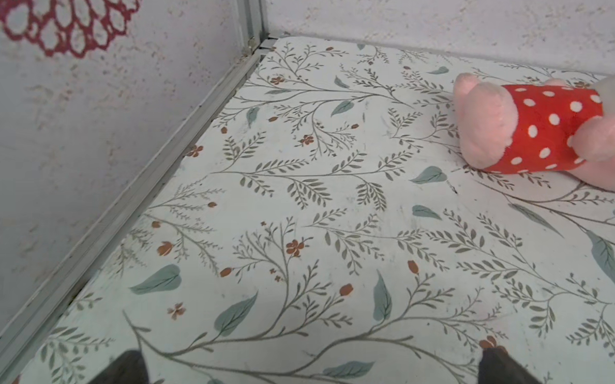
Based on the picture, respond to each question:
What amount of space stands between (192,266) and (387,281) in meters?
0.14

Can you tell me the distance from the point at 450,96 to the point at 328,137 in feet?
0.48

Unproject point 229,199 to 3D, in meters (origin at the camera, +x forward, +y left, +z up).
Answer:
(0.291, 0.064, -0.005)

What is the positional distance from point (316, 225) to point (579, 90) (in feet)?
0.72

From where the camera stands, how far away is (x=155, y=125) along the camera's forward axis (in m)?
0.38

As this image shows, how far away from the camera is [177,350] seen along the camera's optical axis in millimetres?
218

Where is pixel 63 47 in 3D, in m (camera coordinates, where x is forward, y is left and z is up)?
(0.272, 0.191, 0.106)

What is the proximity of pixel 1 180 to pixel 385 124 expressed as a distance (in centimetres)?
31.1

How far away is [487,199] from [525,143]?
2.08 inches

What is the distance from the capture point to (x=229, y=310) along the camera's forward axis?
231 millimetres

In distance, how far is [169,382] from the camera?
0.21 metres

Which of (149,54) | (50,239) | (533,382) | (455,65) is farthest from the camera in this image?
(455,65)

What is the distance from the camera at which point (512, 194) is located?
27.9cm

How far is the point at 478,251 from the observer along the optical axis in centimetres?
24.9

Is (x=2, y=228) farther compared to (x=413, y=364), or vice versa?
(x=2, y=228)

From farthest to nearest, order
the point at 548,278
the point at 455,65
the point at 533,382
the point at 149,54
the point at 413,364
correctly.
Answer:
the point at 455,65 > the point at 149,54 > the point at 548,278 > the point at 413,364 > the point at 533,382

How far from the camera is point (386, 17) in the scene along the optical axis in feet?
1.51

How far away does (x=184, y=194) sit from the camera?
0.30 metres

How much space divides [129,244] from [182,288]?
0.195 feet

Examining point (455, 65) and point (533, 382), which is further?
point (455, 65)

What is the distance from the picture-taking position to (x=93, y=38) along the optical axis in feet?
0.96

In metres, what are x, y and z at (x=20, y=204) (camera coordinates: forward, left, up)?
(0.266, 0.213, -0.008)
